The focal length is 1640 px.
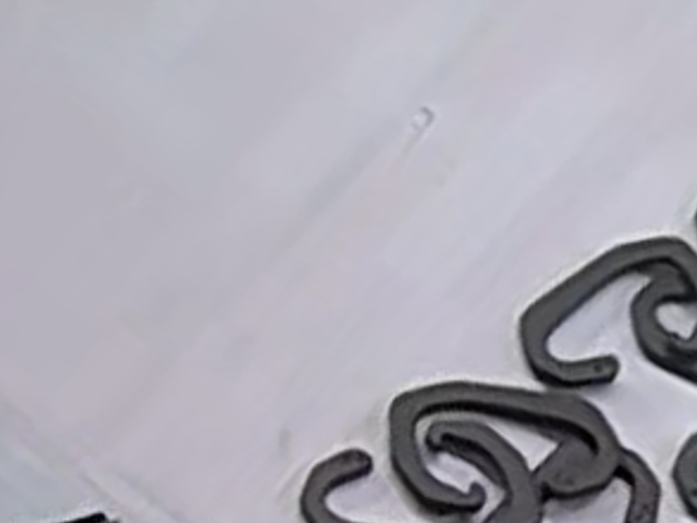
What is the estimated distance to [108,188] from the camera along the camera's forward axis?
44.0cm

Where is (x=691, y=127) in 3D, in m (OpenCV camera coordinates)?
(0.093, -0.037, 0.463)

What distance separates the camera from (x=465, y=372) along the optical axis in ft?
1.342

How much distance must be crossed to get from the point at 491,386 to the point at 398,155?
0.079m

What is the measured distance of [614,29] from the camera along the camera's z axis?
48.3 cm

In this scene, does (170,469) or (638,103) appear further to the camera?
(638,103)

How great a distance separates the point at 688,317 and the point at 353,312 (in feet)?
0.273

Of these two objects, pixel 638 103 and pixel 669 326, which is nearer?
pixel 669 326

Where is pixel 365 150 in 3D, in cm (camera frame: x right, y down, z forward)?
(0.4, -3.0, 45.4)

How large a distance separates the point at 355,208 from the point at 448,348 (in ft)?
0.170

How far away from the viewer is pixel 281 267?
0.428m

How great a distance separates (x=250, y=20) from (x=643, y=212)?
12.7 centimetres

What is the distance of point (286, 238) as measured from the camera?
434 mm

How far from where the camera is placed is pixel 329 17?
0.484m

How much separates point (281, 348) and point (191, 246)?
0.039 m

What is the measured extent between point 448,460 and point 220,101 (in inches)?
5.09

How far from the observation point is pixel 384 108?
18.19 inches

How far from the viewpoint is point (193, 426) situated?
1.305 ft

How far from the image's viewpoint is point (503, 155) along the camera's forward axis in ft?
1.490

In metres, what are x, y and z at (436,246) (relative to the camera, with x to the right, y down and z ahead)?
(0.023, -0.004, 0.435)
